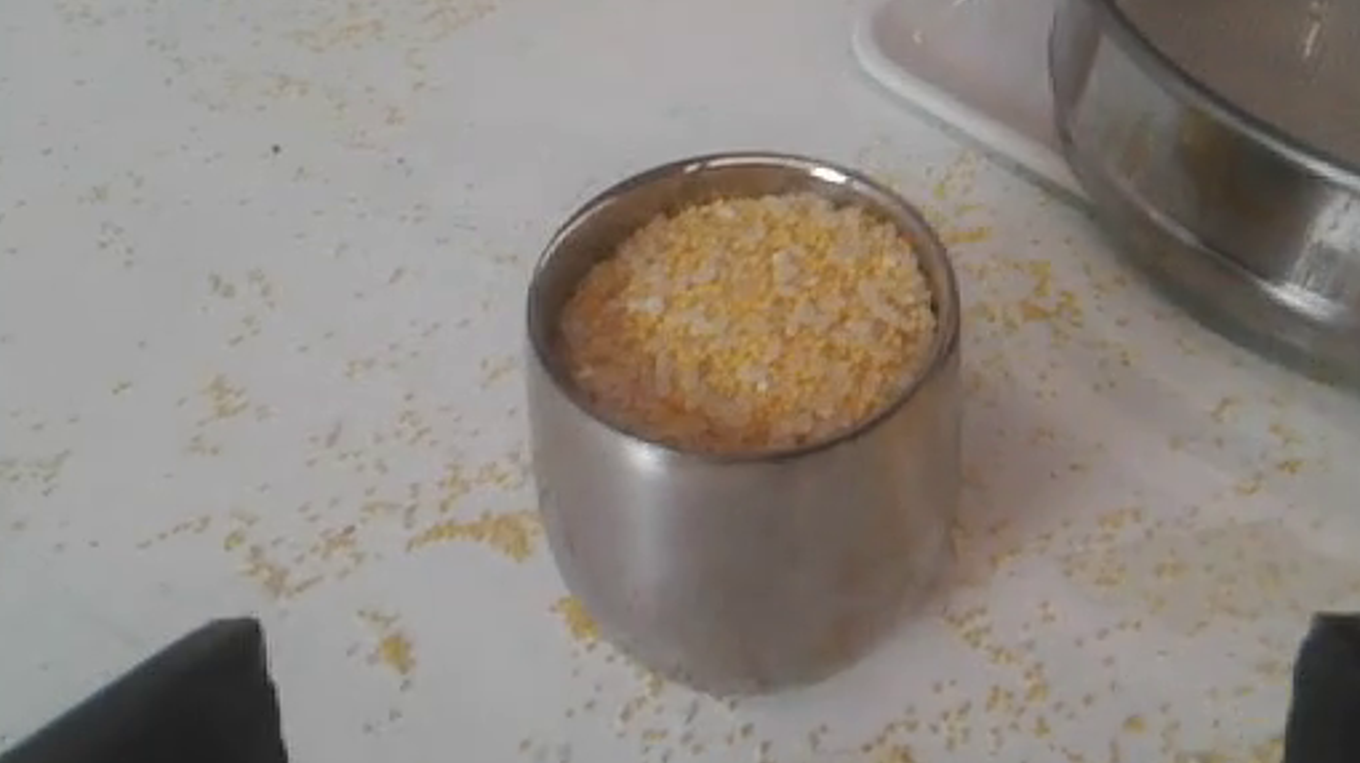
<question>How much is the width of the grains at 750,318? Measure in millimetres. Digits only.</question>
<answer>59</answer>
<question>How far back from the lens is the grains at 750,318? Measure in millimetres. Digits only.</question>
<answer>205</answer>
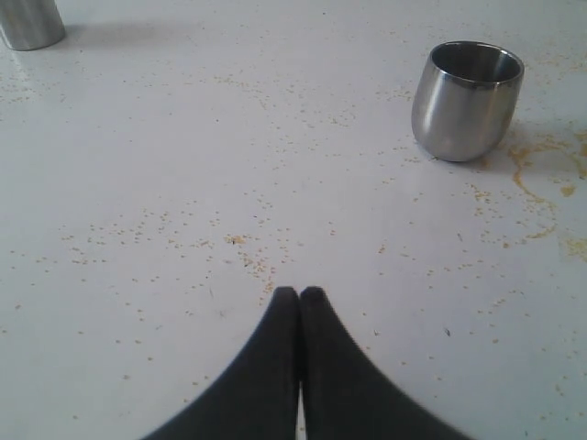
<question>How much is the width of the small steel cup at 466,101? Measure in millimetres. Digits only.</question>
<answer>72</answer>
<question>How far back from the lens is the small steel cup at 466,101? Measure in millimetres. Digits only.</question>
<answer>325</answer>
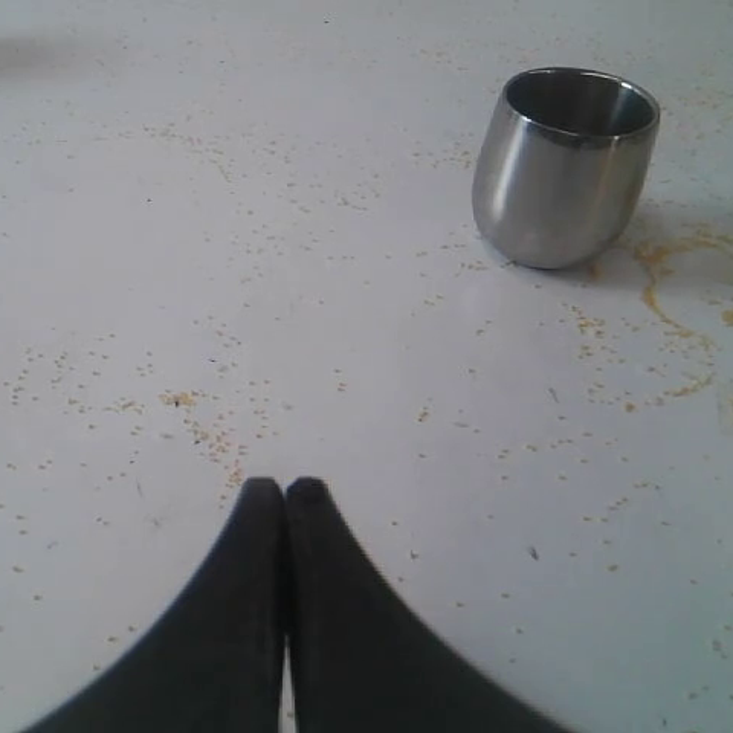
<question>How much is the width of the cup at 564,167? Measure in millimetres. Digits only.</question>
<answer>73</answer>
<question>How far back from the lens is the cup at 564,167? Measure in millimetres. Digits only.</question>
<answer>325</answer>
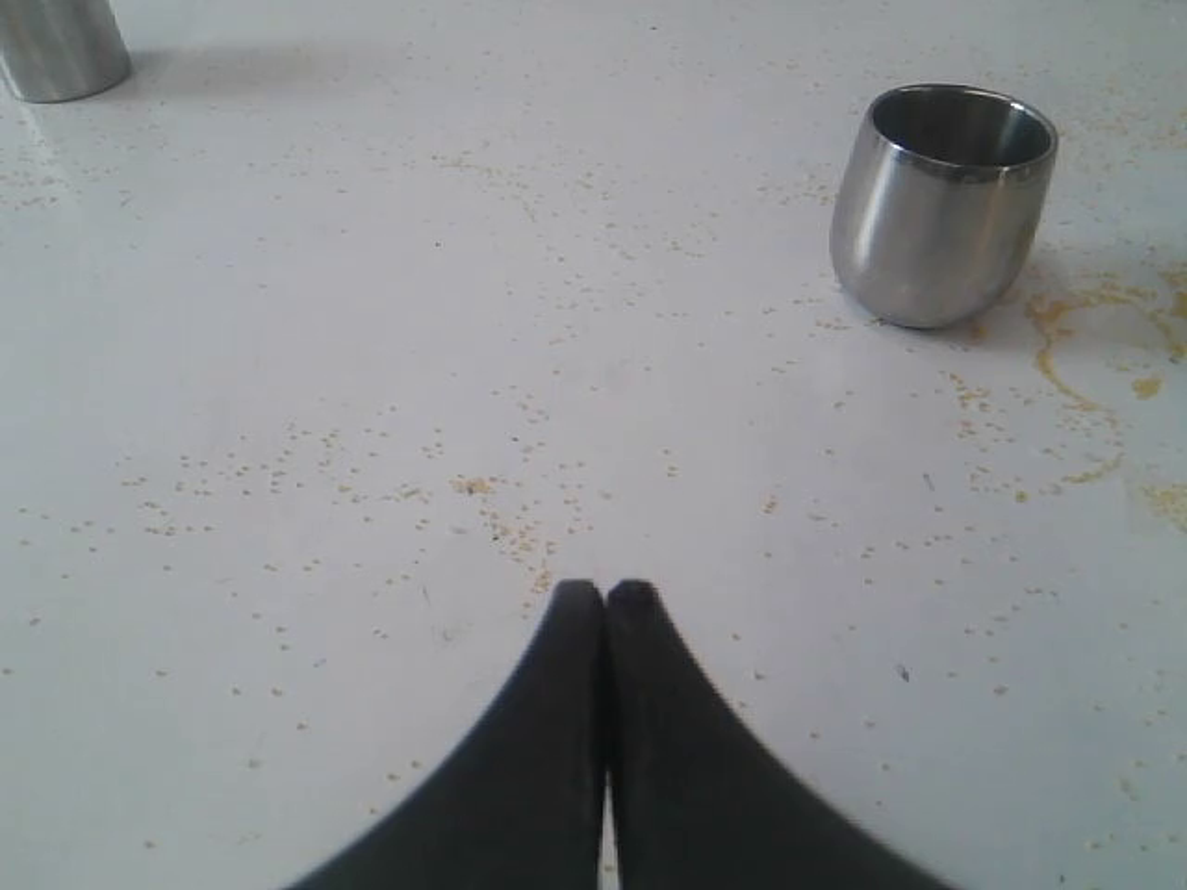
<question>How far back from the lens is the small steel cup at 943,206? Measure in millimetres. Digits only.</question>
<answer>325</answer>
